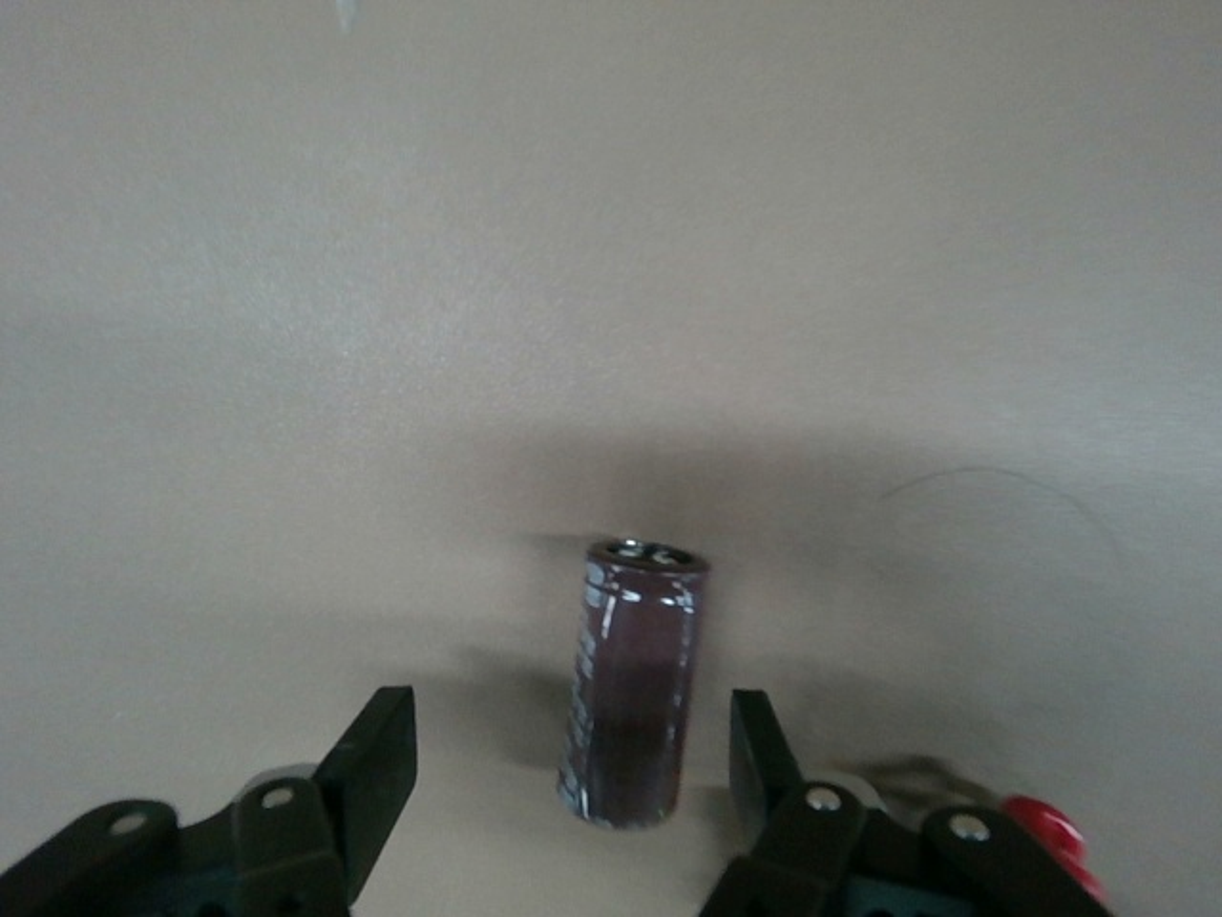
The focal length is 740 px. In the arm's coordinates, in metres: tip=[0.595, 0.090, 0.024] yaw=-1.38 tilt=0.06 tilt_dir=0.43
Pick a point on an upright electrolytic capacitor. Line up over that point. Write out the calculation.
Upright electrolytic capacitor: at (636, 682)
Where the gripper would land: (573, 731)
Gap right in the picture ≈ 0.015 m
Gap up in the picture ≈ 0.012 m
Picture right, in the arm's axes = (cos(yaw), sin(yaw)) = (cos(-1.38), sin(-1.38)) = (0.190, -0.982)
Picture up, in the arm's axes = (-sin(yaw), cos(yaw)) = (0.982, 0.190)
Move = gap right · picture right + gap up · picture up = 0.015 · (0.190, -0.982) + 0.012 · (0.982, 0.190) = (0.015, -0.012) m
Goal = tip + move = (0.595, 0.090) + (0.015, -0.012) = (0.610, 0.078) m
Length of the move = √(0.015² + (-0.012)²) = 0.019 m
Lined up already (within 0.02 m)? 0.019 < 0.02, so yes
